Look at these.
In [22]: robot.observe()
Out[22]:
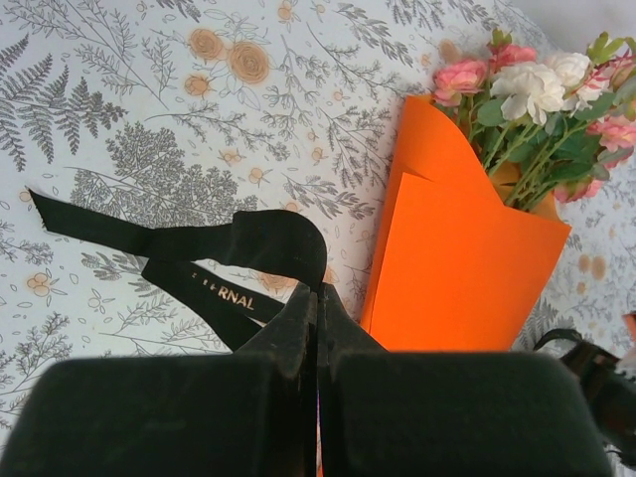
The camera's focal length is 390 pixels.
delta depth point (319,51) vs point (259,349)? 314 millimeters
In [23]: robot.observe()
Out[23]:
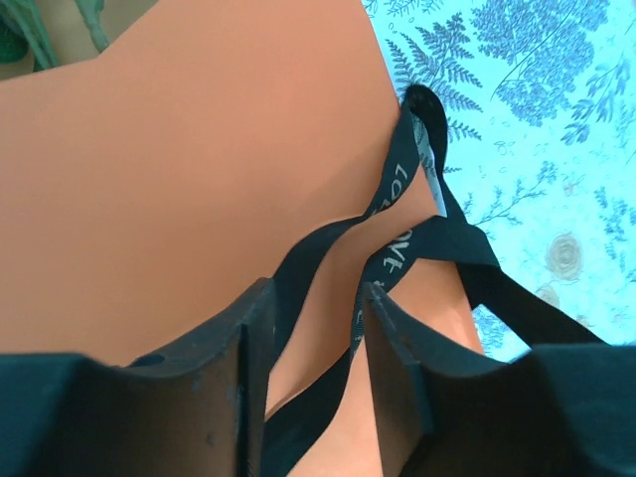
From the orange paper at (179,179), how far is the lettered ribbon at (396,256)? 106 millimeters
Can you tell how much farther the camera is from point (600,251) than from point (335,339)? 110 millimeters
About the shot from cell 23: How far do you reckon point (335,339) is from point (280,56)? 135 millimeters
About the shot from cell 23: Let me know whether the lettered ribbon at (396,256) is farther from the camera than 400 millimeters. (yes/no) No
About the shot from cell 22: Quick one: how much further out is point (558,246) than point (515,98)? 79 millimeters
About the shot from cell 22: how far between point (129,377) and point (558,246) 563 millimeters
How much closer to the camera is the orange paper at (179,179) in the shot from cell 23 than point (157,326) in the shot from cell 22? 169 millimeters
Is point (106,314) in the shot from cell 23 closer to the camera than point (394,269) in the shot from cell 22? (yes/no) Yes
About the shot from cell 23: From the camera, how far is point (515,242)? 271 millimeters
